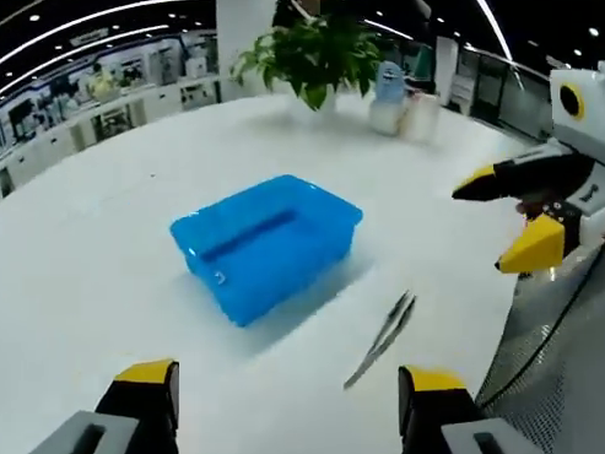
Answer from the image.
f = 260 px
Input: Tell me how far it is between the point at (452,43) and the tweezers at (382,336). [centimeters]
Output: 599.9 cm.
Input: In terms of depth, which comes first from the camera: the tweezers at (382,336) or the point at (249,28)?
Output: The tweezers at (382,336).
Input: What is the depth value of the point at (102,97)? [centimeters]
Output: 263.5 cm.
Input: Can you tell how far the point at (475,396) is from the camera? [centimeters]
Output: 15.3 cm.
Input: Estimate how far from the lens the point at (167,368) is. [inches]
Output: 3.3 in.
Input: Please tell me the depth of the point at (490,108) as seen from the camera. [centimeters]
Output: 391.6 cm.
